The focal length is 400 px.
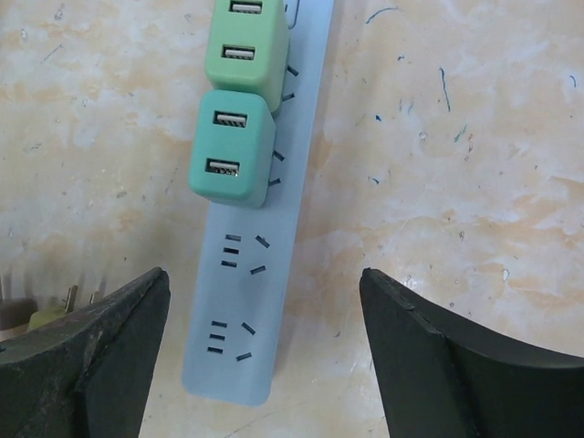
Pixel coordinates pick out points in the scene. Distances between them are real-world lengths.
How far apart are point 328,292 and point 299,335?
0.03 metres

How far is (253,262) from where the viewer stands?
0.617 ft

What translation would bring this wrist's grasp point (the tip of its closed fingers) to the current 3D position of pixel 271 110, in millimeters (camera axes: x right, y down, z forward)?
(0, -68, 22)

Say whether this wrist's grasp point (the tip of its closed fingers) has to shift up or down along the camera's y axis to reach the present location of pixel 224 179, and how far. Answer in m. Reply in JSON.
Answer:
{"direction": "up", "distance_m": 0.036}

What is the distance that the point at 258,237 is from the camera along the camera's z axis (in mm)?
188

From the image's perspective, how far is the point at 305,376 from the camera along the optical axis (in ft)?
0.69

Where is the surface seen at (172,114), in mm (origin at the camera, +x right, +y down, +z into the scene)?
(-68, -59, 222)

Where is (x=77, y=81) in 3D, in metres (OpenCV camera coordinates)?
(-0.126, -0.080, 0.226)

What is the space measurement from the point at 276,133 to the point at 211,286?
80 millimetres

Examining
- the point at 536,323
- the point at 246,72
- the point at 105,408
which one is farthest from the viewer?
the point at 536,323

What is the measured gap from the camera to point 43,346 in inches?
2.94

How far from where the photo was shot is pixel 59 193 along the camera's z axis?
223 mm

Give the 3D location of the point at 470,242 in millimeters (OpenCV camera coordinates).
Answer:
(94, 12, 211)

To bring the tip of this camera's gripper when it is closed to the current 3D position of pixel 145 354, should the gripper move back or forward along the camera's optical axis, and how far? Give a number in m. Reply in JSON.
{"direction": "back", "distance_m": 0.029}

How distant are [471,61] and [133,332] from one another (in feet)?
0.70

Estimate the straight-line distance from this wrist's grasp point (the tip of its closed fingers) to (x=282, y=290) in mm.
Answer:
41

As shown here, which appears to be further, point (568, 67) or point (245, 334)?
point (568, 67)

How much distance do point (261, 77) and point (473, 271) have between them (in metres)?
0.15

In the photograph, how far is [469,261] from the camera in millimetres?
211

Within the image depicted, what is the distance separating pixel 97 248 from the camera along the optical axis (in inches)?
8.68

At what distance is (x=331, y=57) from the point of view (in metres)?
0.22

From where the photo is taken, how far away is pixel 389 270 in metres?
0.21

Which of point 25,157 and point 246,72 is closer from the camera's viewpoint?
point 246,72

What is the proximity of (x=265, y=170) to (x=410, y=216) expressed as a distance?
0.09 meters

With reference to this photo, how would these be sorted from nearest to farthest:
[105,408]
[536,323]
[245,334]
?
[105,408]
[245,334]
[536,323]

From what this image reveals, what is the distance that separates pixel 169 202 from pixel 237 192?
90 mm
